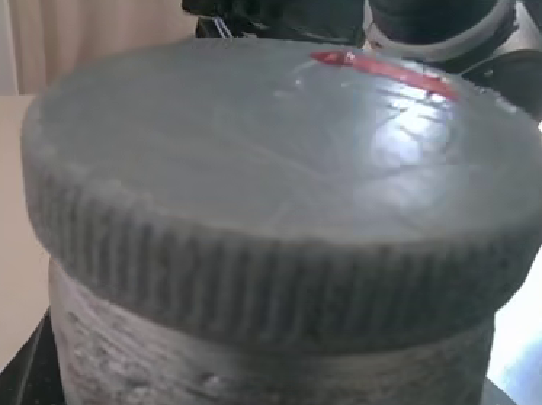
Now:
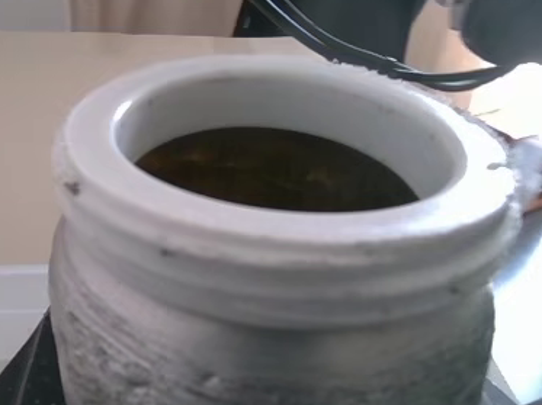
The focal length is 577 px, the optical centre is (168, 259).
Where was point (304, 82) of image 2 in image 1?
moved
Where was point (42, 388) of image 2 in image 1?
on the gripper
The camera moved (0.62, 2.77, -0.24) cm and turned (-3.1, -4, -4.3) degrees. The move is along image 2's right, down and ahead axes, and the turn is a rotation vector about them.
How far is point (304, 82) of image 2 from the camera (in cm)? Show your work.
In image 1: it moved, so can't triangulate
Depth by eye ≈ 6.3 cm
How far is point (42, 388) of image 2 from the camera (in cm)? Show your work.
In image 1: it moves with the camera, so can't triangulate
Depth by eye ≈ 6.7 cm
